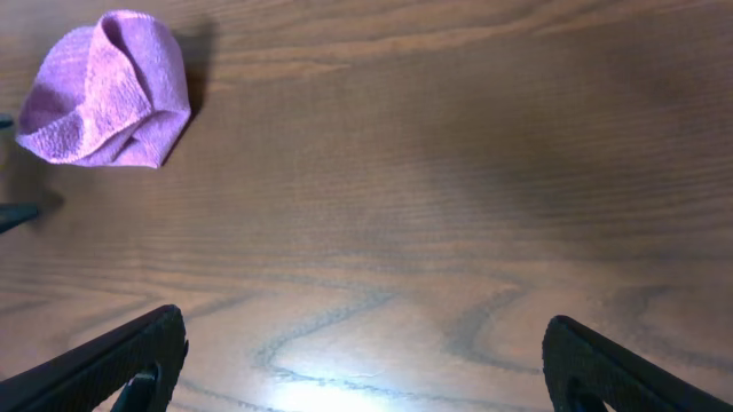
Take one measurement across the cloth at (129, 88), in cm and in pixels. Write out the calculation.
True size ≈ 13.7 cm
Edge pixels: (33, 85), (186, 90)
Size in pixels = √((186 - 33)² + (90 - 85)²) = 153 px
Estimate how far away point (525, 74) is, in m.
0.264
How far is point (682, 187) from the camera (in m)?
0.225
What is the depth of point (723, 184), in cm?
21.9
